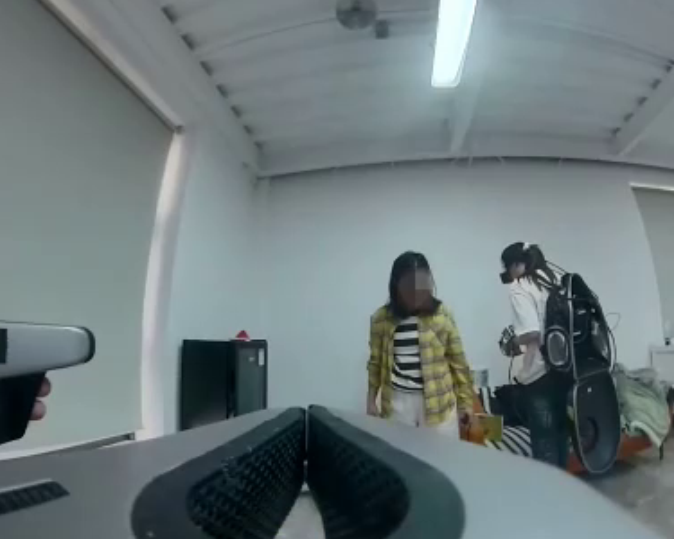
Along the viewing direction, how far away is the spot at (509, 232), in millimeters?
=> 2409 millimeters
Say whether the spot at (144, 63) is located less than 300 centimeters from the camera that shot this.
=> yes
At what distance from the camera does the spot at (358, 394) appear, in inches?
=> 90.4 inches
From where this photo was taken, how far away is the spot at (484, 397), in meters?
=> 1.977 meters
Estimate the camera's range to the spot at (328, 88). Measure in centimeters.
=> 200.4 centimeters
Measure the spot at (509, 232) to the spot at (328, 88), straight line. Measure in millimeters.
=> 2082 millimeters
